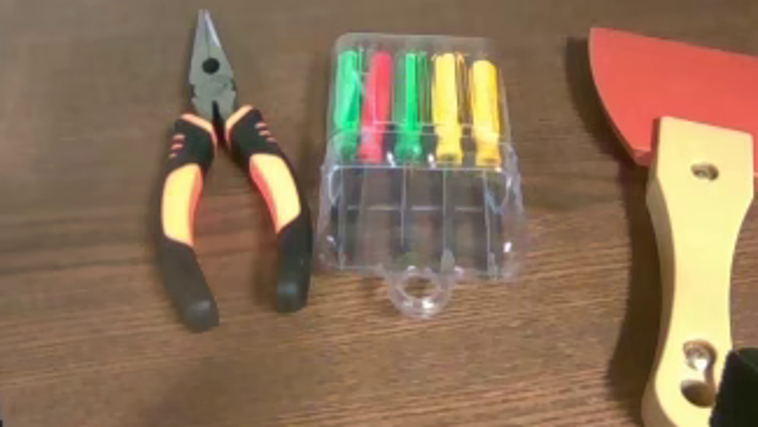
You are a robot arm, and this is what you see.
which way to nudge the arm for the red blade, left or right
A) left B) right
B) right
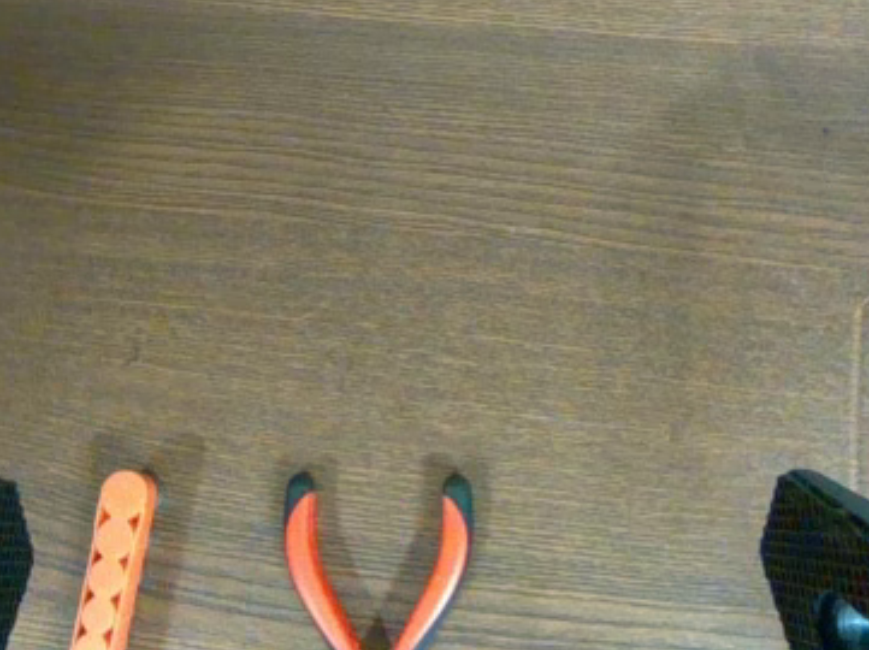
which way to nudge the arm for the orange stick, left or right
A) right B) left
B) left
